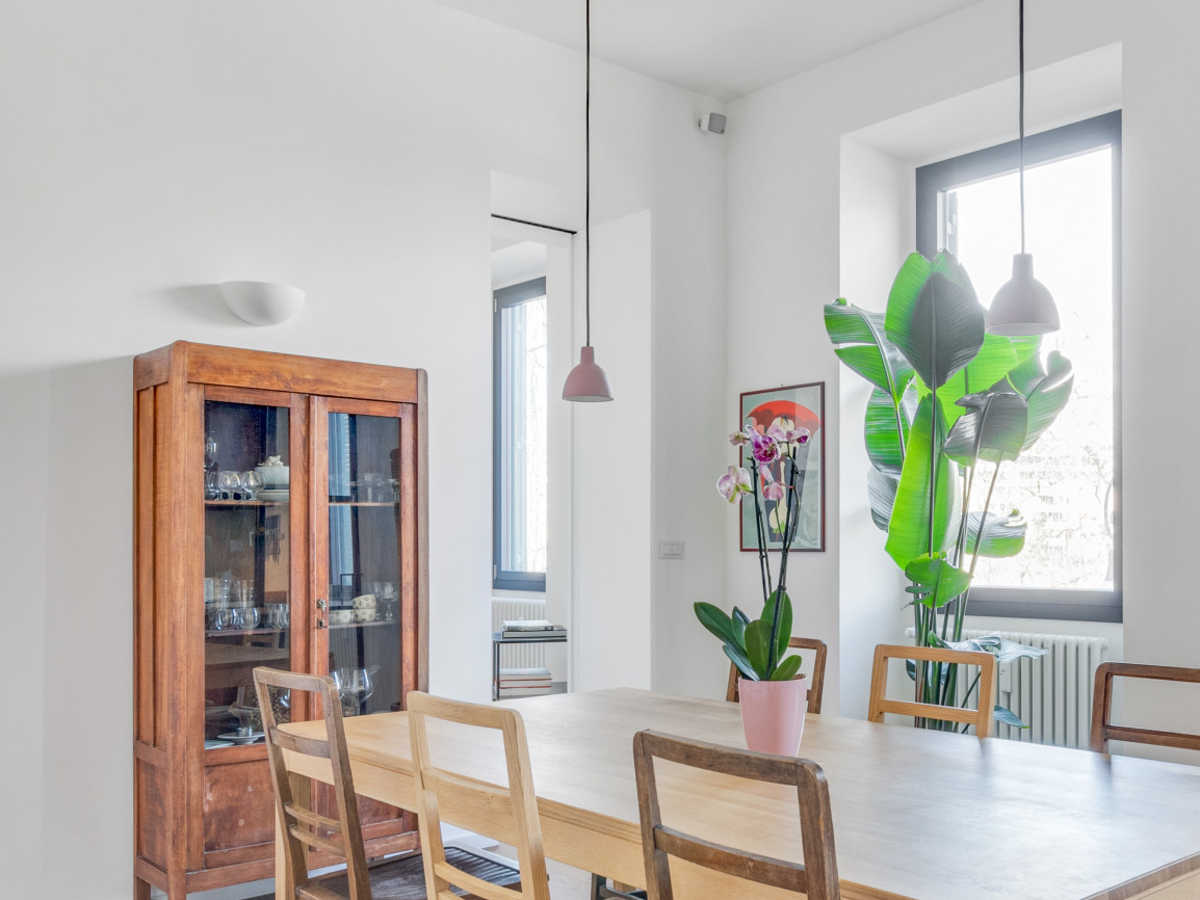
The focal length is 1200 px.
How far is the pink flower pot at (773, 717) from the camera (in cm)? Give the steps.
Endpoints: (773, 680), (773, 755)
True span: about 14.2 cm
Span in the image = 755 - 680 = 75 px
Distance = focal length * true span / span in the image = 1200 * 14.2 / 75 = 227.2 cm
